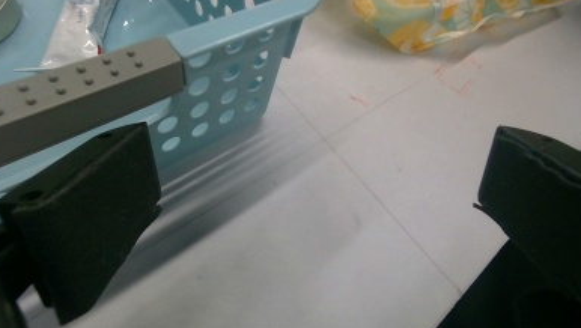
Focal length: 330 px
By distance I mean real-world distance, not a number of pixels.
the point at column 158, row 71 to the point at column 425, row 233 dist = 150 mm
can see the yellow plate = 0
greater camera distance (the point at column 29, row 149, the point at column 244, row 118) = The point at column 244, row 118
